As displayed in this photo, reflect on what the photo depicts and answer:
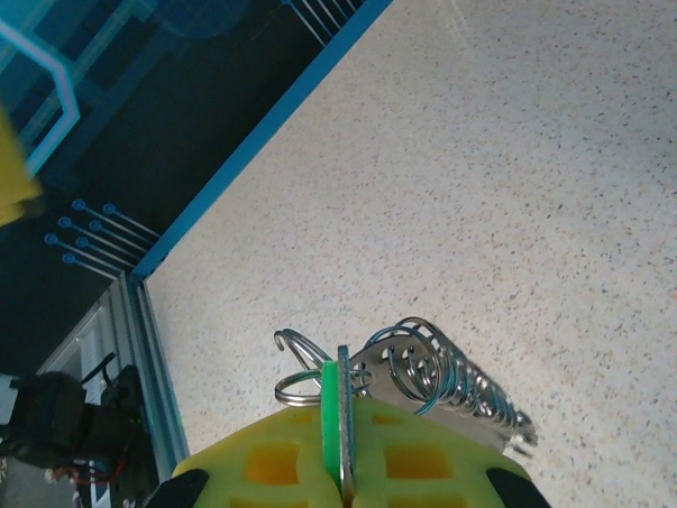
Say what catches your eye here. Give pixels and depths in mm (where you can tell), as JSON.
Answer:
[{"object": "key", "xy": [329, 417], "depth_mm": 69}, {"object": "keyring", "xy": [374, 367]}]

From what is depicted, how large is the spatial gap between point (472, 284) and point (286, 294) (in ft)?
0.704

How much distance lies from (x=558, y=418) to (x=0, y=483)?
0.830m

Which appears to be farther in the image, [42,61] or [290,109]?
[290,109]

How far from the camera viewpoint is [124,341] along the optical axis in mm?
662

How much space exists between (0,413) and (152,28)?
0.503 metres

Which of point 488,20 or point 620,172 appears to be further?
point 488,20

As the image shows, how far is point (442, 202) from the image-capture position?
42.6cm

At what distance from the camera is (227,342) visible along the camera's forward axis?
1.712ft

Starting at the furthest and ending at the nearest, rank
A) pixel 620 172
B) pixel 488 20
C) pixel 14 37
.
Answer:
1. pixel 14 37
2. pixel 488 20
3. pixel 620 172

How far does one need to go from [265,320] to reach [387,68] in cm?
35.8

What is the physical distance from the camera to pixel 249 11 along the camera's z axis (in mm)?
644

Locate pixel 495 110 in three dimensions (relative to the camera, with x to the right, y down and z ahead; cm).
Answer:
(15.7, -14.4, 43.8)

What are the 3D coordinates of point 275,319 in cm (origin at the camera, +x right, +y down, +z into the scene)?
(-7.0, 7.3, 49.1)

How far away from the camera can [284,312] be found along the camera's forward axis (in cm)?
48.8

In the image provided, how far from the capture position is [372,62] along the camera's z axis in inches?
23.80

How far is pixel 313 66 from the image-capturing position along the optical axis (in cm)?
71.0

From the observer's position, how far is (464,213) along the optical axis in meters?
0.406
